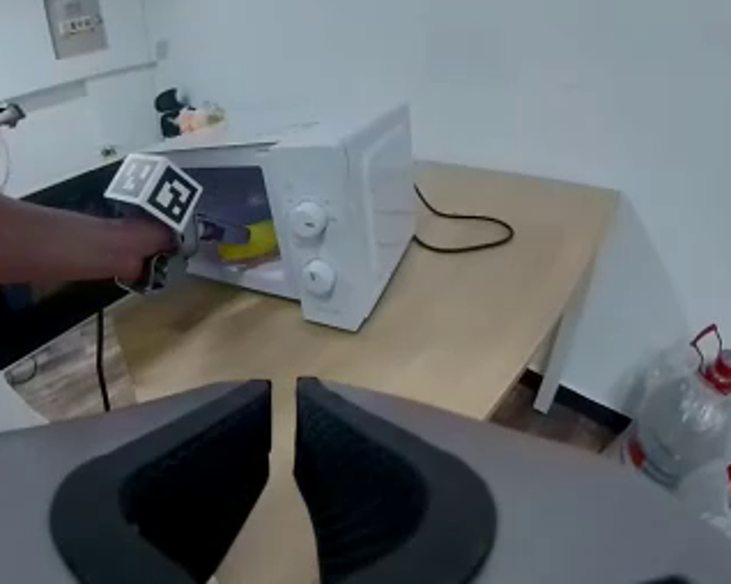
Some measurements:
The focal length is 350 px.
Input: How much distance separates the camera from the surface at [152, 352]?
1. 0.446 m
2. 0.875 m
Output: 1
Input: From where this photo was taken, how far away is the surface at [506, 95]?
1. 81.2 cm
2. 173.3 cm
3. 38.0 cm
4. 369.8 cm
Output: 1
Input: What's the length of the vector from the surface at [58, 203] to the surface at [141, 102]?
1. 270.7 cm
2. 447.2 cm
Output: 1
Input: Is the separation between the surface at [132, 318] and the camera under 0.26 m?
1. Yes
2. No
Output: 2
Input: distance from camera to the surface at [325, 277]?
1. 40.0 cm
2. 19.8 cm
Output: 1
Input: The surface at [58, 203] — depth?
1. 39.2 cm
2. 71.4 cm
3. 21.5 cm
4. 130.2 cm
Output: 1
